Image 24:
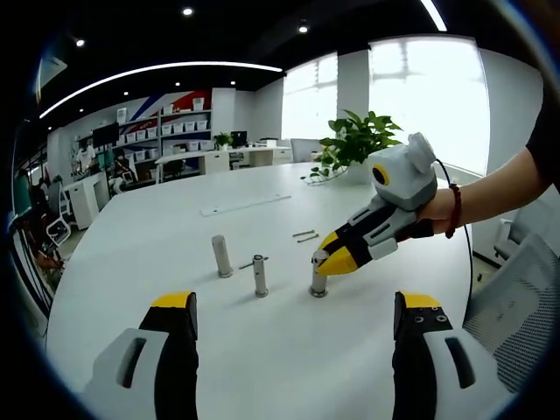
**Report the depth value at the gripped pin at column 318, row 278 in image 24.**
around 22.6 cm

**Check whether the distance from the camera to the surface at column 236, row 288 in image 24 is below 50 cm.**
yep

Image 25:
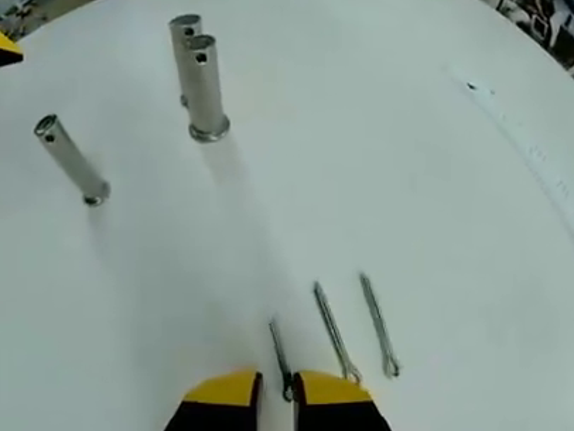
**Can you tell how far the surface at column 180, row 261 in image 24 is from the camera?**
around 28.6 cm

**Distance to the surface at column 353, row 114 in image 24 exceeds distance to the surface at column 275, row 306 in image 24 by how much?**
around 54.2 cm

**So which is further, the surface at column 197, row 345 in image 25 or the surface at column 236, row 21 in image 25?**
the surface at column 236, row 21 in image 25

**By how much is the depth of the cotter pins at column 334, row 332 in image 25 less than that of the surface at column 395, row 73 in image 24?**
163.5 cm

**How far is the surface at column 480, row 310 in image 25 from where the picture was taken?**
around 14.0 cm

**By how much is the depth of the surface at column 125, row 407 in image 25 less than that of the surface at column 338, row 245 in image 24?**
12.6 cm

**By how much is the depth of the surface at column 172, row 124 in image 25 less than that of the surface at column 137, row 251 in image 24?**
10.5 cm

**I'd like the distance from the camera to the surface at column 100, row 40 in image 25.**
around 25.5 cm

